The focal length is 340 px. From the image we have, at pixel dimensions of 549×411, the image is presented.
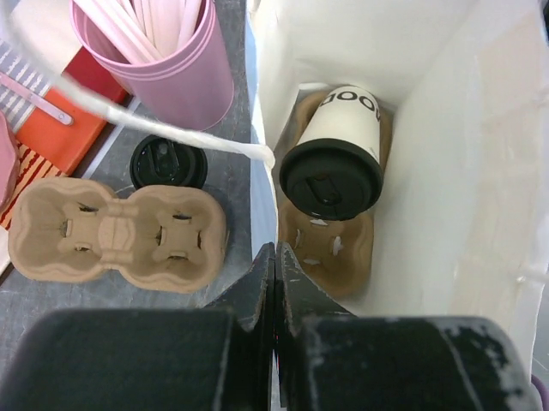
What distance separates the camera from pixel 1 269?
0.38 metres

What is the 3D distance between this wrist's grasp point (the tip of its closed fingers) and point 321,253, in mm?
222

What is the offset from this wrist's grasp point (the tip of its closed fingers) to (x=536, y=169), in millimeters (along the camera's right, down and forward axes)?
(126, -37, 11)

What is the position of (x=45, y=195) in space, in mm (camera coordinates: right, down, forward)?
(-242, -12, 343)

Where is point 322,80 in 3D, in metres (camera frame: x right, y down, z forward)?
(0.039, -0.115, 0.305)

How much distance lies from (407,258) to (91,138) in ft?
1.20

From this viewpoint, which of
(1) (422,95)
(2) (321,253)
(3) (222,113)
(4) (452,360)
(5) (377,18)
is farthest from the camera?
(3) (222,113)

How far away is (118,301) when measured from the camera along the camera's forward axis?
380mm

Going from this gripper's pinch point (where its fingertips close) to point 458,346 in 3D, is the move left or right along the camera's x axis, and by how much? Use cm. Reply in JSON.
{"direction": "right", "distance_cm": 1.9}

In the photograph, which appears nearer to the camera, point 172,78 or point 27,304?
point 172,78

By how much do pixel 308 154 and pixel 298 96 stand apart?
0.09 m

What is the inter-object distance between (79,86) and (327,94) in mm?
301

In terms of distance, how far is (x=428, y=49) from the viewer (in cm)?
24.4

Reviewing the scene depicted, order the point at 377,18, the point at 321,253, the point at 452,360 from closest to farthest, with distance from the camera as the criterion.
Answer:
the point at 452,360
the point at 377,18
the point at 321,253

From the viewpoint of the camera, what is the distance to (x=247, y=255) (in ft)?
1.27

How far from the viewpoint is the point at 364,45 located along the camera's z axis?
10.25 inches

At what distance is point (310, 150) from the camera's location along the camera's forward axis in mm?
259

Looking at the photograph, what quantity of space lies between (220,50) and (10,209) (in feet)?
1.00

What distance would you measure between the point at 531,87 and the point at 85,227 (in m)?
0.41

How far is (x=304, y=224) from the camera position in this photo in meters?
0.36

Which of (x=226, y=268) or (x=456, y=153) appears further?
(x=226, y=268)

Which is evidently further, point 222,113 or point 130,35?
point 222,113

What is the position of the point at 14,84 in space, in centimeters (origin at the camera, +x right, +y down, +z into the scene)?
(-31.5, -14.6, 39.4)

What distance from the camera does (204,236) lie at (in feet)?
1.13

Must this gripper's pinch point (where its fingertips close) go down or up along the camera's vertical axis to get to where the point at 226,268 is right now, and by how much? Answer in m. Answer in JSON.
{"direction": "down", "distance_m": 0.052}

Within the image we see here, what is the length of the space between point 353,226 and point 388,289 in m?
0.09

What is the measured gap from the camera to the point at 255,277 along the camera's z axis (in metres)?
0.10
